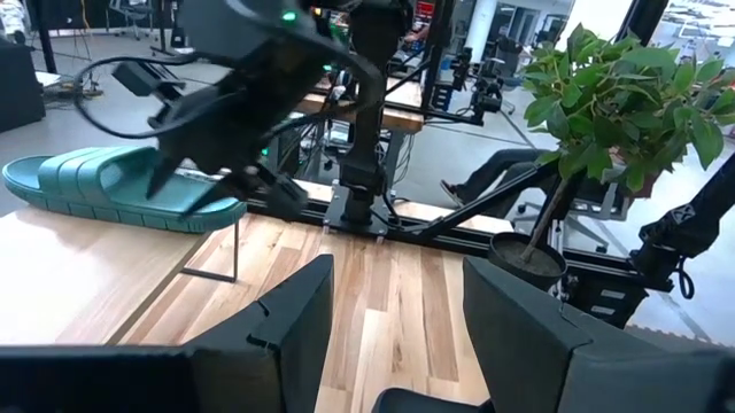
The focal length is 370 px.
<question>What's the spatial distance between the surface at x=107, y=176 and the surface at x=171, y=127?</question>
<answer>6.7 in</answer>
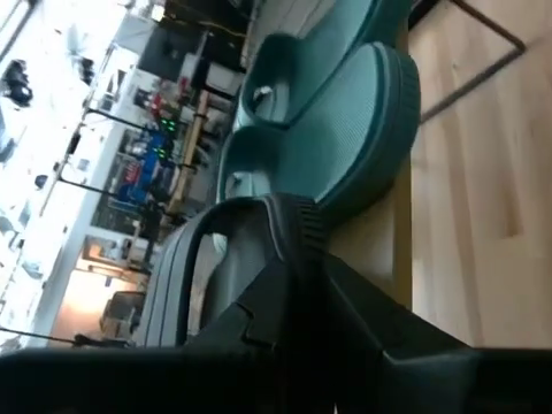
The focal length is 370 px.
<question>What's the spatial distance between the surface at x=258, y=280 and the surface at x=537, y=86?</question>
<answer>13.0 in</answer>
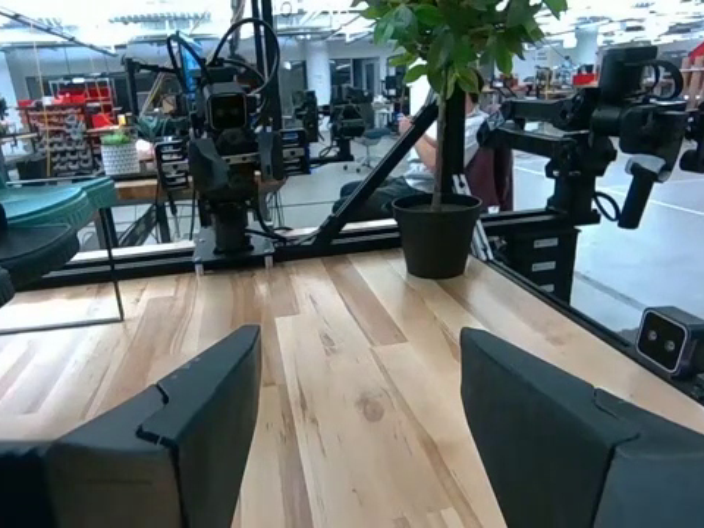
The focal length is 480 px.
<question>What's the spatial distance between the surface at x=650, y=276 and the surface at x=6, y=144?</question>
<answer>225.4 in</answer>
